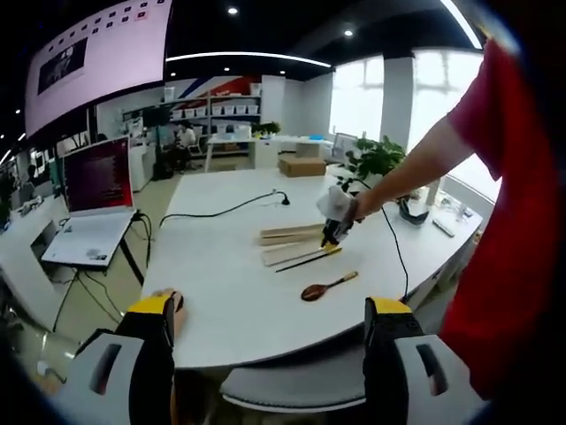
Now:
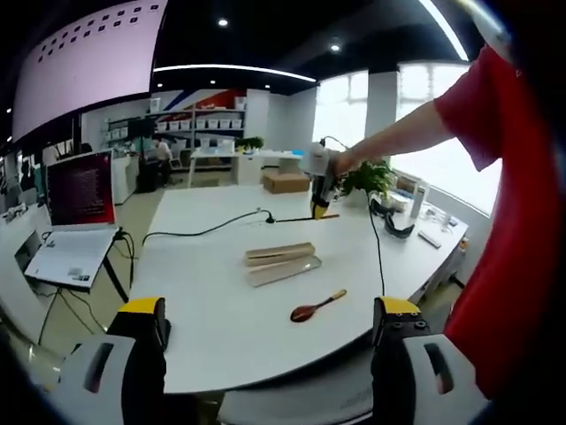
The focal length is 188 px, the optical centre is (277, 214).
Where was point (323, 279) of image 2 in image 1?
[335, 260]
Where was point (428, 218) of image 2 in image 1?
[443, 206]
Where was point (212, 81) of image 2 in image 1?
[226, 69]
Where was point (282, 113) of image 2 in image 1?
[298, 99]
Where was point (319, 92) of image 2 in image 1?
[335, 77]
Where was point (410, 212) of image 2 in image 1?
[426, 200]
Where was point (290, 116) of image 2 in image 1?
[306, 101]
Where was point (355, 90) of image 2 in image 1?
[371, 76]
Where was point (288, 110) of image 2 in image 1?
[304, 95]
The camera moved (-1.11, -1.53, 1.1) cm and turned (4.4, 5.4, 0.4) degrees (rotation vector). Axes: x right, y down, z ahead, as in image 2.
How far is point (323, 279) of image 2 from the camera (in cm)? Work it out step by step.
Match in image 1: (335, 260)
Lens distortion: small
Corrected for the turn = (335, 260) rotated by (-4.4, -5.4, -0.4) degrees = (317, 274)
Parallax in x = 317 - 323 = -6 px, too small to triangulate
Depth ~ 52.0 cm
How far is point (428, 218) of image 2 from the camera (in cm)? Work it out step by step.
Match in image 1: (443, 206)
Lens distortion: too large to triangulate
Depth ~ 110.0 cm
